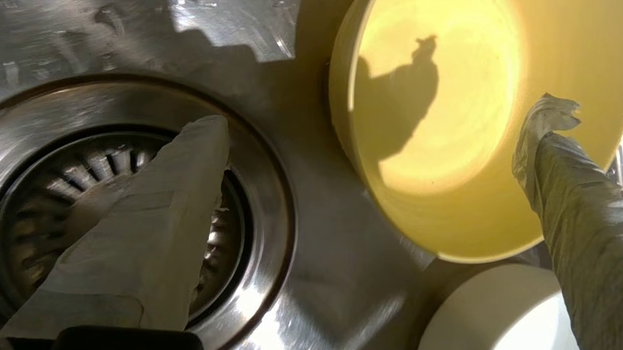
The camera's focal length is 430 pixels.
Which is nearer in depth, point [275, 33] or point [390, 326]? Format: JSON
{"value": "point [275, 33]"}
How far is point [53, 119] from point [390, 326]? Report lengths in centimeters. Format: JSON
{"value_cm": 15.6}
Let me check the distance from point [68, 51] to point [275, 33]. Report lengths in centimeters. Format: JSON
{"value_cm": 6.5}
distance from camera to point [68, 51]? Report lengths in centimeters. Format: JSON
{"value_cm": 13.3}
distance camera point [53, 119]
Report lengths in centimeters. Format: JSON
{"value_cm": 13.5}
How far is it from point [90, 54] over to point [460, 297]? Report lengths in centimeters. Format: JSON
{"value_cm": 17.9}
Distance of point [494, 159] from the lens? Report lengths in centimeters. Format: JSON
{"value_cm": 18.1}
I want to know how far point [90, 54] is from the camera. Report lengths in centimeters. Format: JSON
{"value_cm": 13.5}
